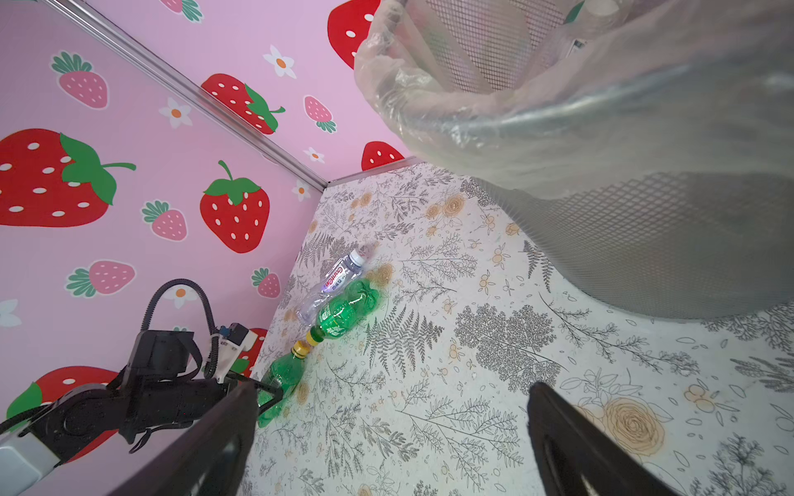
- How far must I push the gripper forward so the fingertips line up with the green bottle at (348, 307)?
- Something like 0.313 m.
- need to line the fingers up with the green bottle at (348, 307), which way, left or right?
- For the green bottle at (348, 307), it's left.
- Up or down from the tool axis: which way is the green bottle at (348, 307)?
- It's down.
